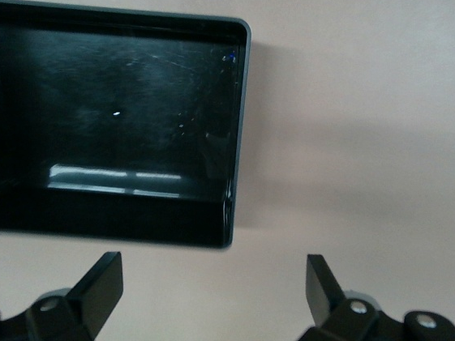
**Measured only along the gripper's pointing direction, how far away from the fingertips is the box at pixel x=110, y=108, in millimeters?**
250

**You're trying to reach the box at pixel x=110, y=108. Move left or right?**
left

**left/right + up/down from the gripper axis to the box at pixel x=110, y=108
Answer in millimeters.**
150 left and 83 up

